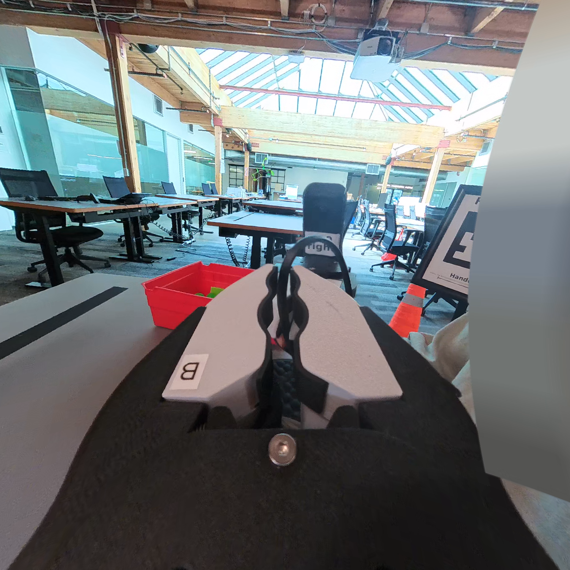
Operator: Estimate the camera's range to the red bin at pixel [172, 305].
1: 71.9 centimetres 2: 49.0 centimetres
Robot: 2
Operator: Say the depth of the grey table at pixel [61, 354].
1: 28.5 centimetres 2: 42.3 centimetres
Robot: 2
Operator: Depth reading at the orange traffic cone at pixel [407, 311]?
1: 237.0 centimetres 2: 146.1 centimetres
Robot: 2
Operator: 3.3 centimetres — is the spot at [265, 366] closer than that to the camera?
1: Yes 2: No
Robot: 2
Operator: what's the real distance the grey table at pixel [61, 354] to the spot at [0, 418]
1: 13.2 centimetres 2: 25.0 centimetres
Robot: 1
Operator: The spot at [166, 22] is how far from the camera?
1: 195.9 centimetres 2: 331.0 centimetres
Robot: 2
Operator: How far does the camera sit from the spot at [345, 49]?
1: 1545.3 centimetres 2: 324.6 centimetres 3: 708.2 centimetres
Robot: 2
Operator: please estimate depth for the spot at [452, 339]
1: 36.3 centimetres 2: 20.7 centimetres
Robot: 1
